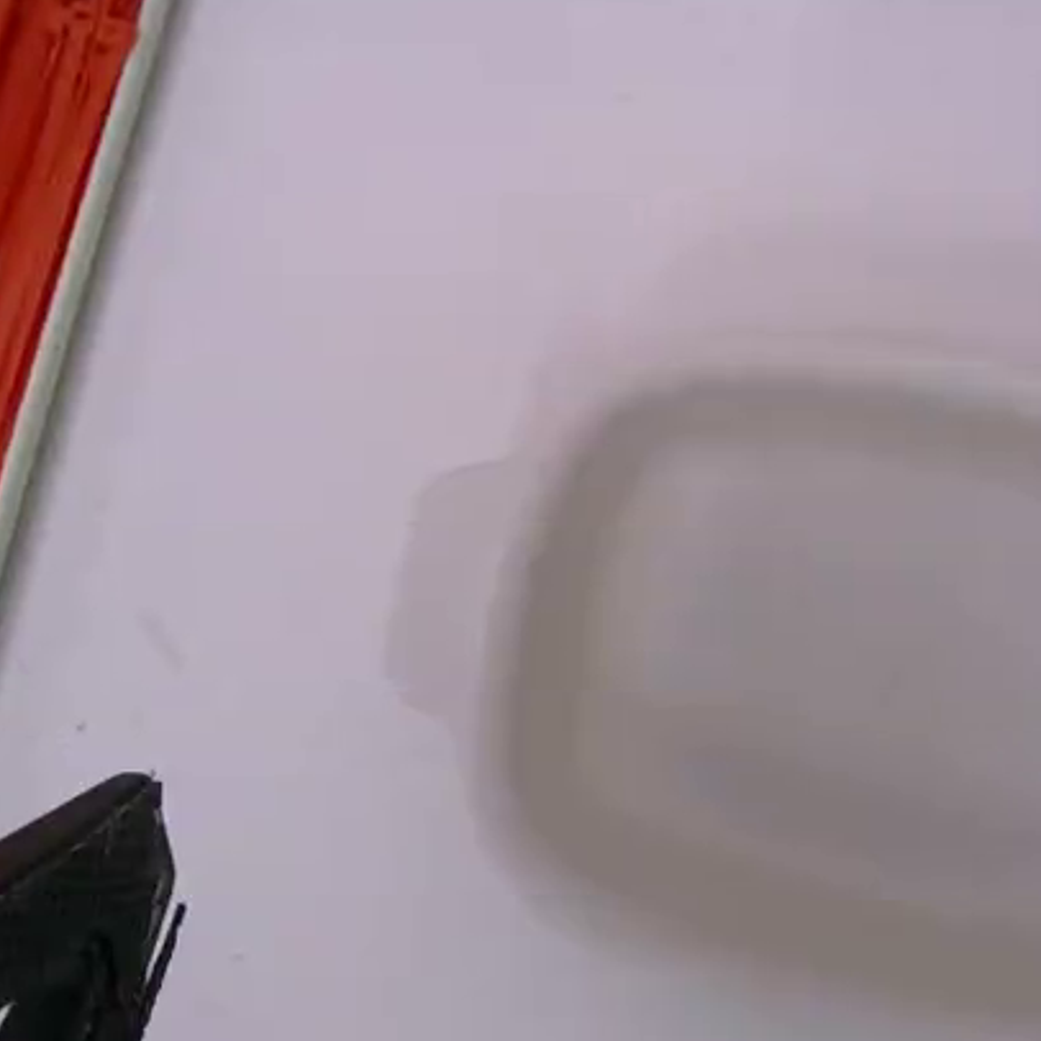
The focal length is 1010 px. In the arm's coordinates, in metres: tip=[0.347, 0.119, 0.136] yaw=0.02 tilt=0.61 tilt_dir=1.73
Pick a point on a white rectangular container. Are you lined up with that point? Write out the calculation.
White rectangular container: at (901, 649)
Where the gripper would land if lowered straight down: (722, 685)
Offset right in the picture ≈ 0.046 m
Offset up in the picture ≈ 0.009 m
Picture right, in the arm's axes = (cos(yaw), sin(yaw)) = (cos(0.02), sin(0.02)) = (1.000, 0.020)
Picture up, in the arm's axes = (-sin(yaw), cos(yaw)) = (-0.020, 1.000)
Move = offset right × picture right + offset up × picture up = 0.046 × (1.000, 0.020) + 0.009 × (-0.020, 1.000) = (0.046, 0.010) m
Target = tip + move = (0.347, 0.119) + (0.046, 0.010) = (0.393, 0.129) m
Length of the move = √(0.046² + 0.010²) = 0.047 m
Lined up (within 0.02 m)? 0.047 ≥ 0.02, so no
